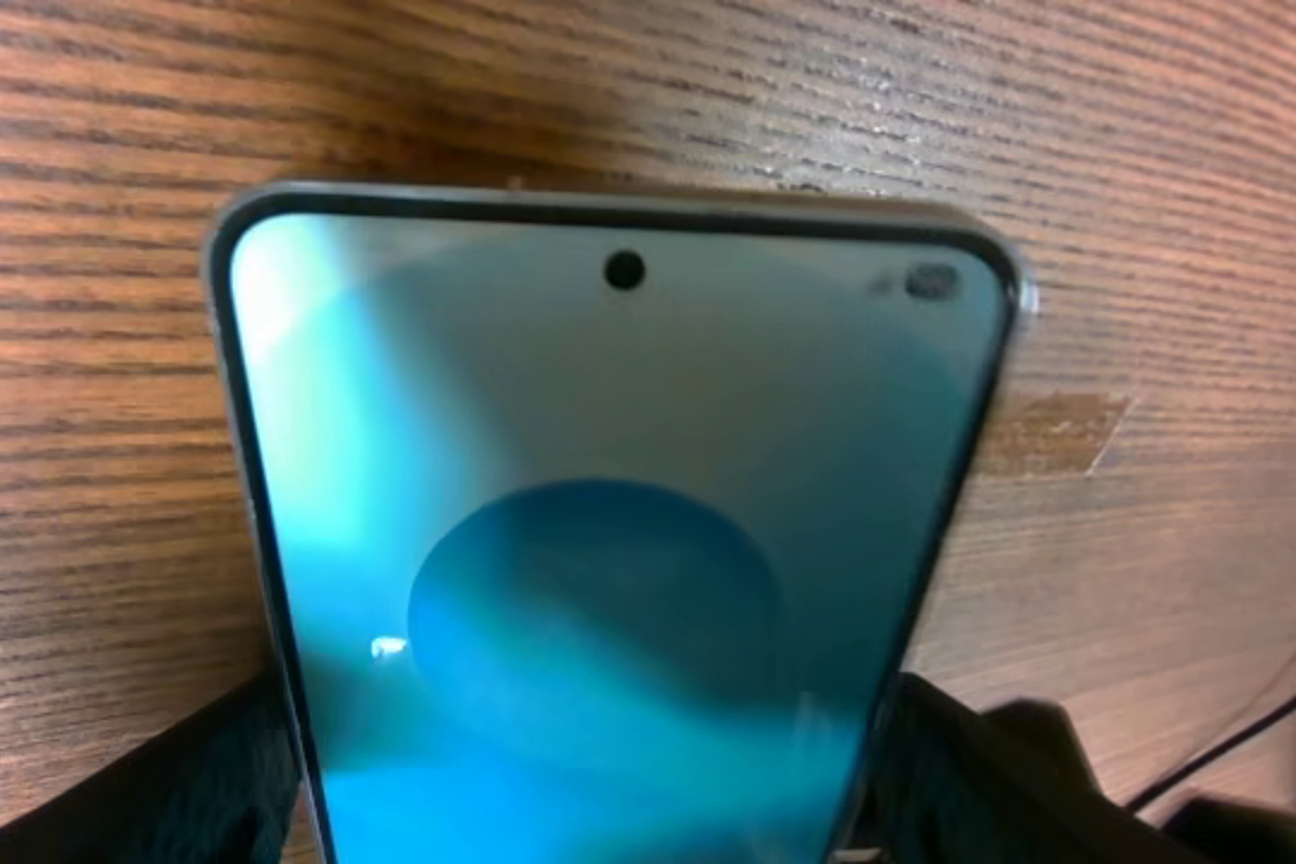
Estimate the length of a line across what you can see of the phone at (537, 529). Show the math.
True size: about 6.5 cm
Opposite edges: (253, 520), (937, 543)
Size in pixels = sqrt((937 - 253)^2 + (543 - 520)^2) = 684 px
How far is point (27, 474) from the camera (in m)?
0.073
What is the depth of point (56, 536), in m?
0.077
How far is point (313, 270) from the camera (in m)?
0.060
